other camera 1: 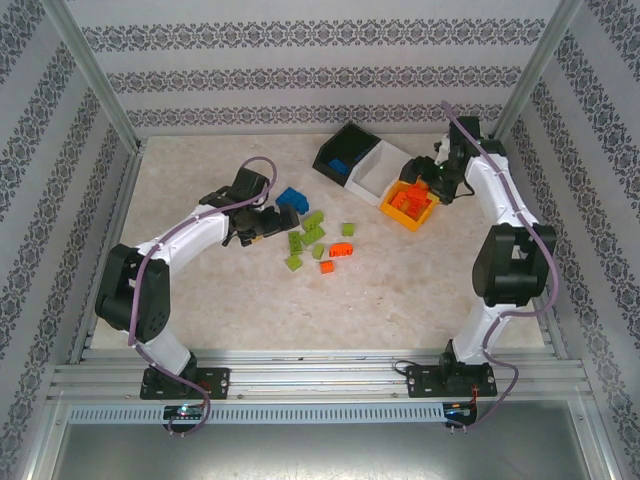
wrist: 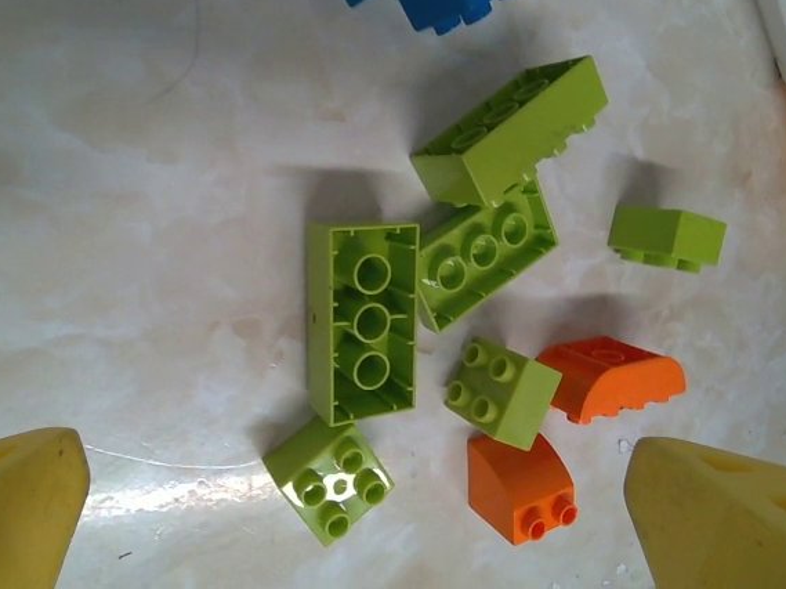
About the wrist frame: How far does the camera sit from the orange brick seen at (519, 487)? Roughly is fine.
~0.21 m
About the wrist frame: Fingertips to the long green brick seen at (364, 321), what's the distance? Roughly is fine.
~0.09 m
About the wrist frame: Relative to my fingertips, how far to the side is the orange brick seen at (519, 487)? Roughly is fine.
right by 0.06 m
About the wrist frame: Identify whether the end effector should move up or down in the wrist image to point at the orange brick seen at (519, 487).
down
